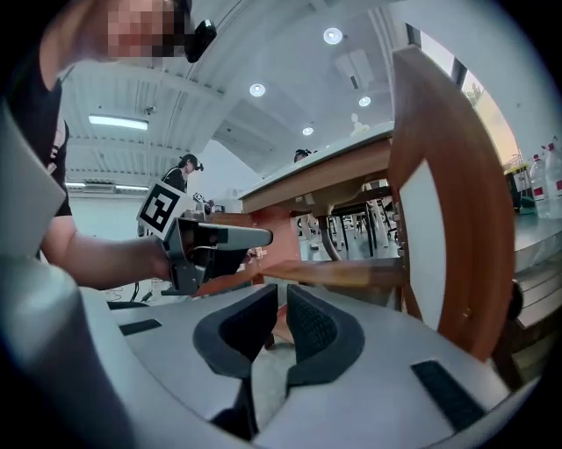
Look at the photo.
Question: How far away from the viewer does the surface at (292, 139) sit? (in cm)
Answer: 708.8 cm

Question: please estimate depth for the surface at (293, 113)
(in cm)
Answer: 529.8 cm

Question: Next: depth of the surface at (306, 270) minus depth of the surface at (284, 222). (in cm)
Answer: -27.7 cm

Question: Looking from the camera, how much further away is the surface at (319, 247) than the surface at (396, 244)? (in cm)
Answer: 68.2 cm

